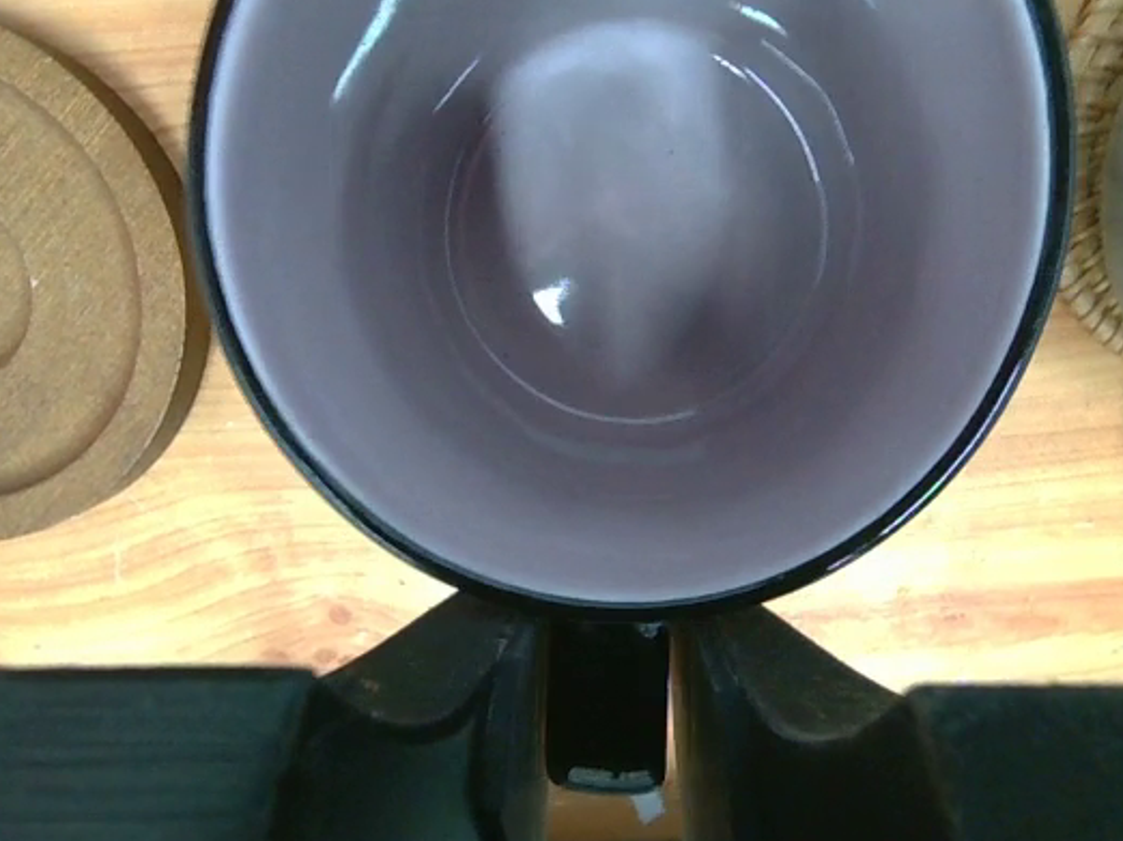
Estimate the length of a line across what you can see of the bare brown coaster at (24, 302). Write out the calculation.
Real size ≈ 9.5 cm
Edge pixels: (52, 56), (52, 523)
Size in pixels = 523 - 56 = 467 px
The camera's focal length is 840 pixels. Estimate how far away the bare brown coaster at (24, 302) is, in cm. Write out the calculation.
Depth = focal length · real size / size in pixels = 840 · 9.5 / 467 = 17.1 cm
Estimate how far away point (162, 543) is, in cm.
19.1
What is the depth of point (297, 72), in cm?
8.9
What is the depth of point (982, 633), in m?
0.193
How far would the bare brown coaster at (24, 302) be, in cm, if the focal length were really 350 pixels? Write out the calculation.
Depth = focal length · real size / size in pixels = 350 · 9.5 / 467 = 7.1 cm
